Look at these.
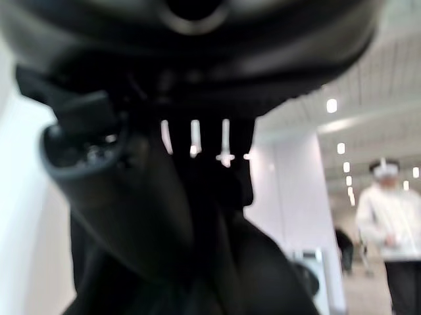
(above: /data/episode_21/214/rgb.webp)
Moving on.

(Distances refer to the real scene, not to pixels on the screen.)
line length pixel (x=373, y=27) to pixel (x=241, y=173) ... 77 mm
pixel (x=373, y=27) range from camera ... 51 mm
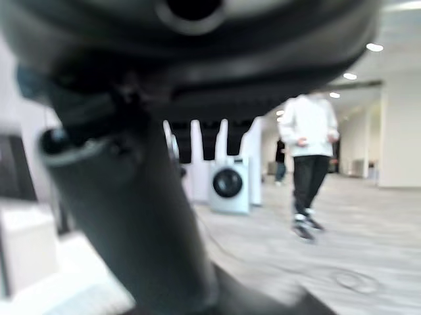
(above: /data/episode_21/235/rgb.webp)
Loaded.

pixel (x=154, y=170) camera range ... 76 mm
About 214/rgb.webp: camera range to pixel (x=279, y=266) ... 75 mm
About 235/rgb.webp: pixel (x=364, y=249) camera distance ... 1403 mm
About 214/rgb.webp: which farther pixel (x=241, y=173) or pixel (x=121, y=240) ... pixel (x=241, y=173)
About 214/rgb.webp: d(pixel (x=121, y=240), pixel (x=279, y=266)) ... 57 mm
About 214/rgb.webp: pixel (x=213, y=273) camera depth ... 68 mm
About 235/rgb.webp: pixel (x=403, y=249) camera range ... 1328 mm
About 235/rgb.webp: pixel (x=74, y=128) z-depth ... 63 mm
